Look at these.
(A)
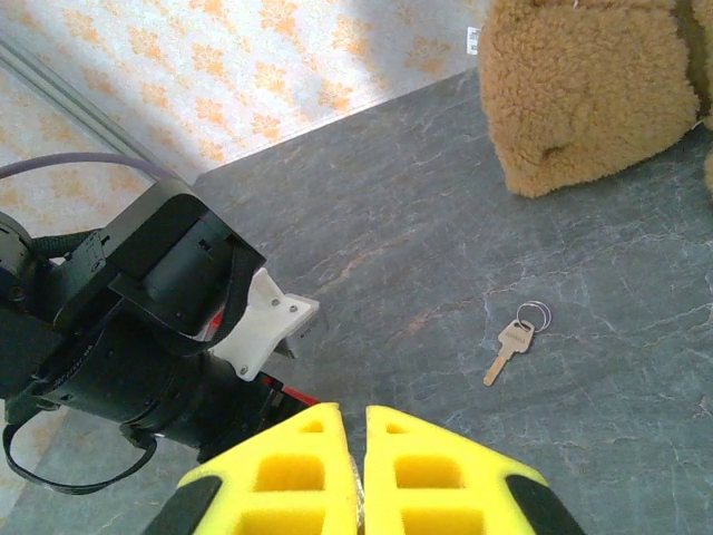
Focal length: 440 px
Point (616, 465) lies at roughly 23.5 cm from the camera.
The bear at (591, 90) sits 27.1 cm from the camera.
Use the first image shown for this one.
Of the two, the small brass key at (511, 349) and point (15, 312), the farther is the small brass key at (511, 349).
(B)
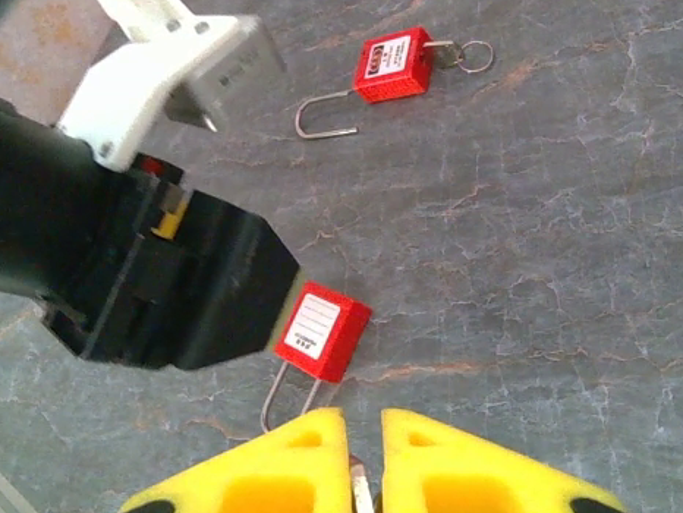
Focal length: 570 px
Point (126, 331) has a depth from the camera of 18.2 cm.
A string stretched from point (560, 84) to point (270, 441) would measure 28.1 cm.
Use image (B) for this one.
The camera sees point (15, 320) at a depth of 54.5 cm.
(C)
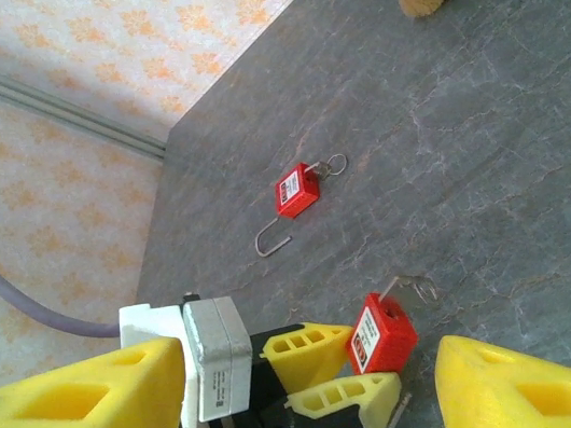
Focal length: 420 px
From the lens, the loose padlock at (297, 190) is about 40.9 cm away.
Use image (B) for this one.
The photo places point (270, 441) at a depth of 8.1 cm.
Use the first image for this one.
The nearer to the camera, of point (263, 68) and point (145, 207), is point (145, 207).
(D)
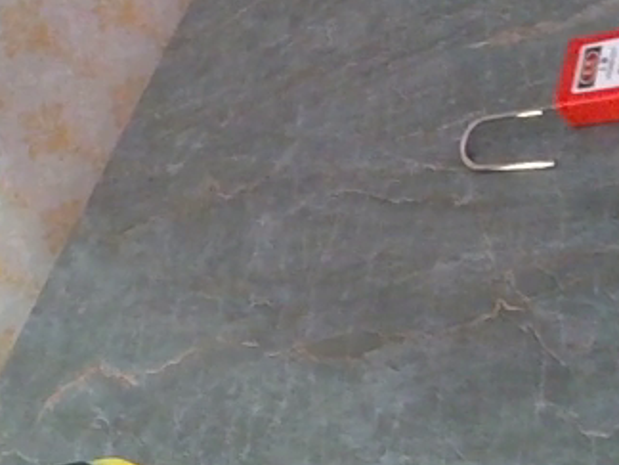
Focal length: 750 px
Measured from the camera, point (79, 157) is 74.6 cm away.
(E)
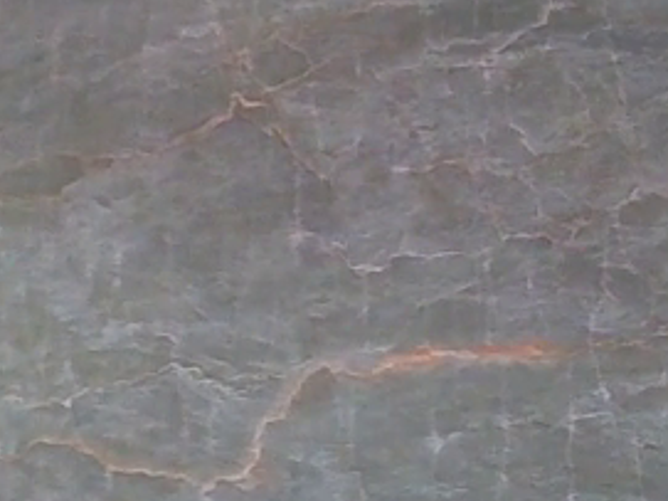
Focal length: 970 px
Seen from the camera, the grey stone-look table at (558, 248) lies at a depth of 26.7 cm.
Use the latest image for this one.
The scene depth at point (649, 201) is 25.7 cm.
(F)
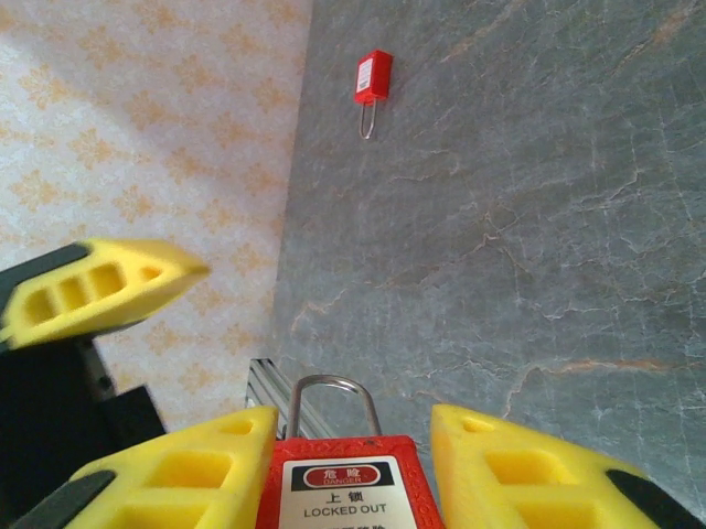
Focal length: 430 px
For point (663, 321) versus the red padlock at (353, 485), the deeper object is point (663, 321).
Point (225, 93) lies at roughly 69.6 cm from the camera.
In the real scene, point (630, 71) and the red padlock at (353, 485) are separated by 24.8 cm, point to point.
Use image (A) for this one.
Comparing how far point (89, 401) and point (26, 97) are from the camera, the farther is point (26, 97).
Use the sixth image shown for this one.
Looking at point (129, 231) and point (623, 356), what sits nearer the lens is point (623, 356).
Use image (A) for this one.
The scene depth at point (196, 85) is 65.5 cm.
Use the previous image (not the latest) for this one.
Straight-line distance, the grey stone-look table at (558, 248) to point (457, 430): 5.8 cm.
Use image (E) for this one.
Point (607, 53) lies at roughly 26.9 cm from the camera.
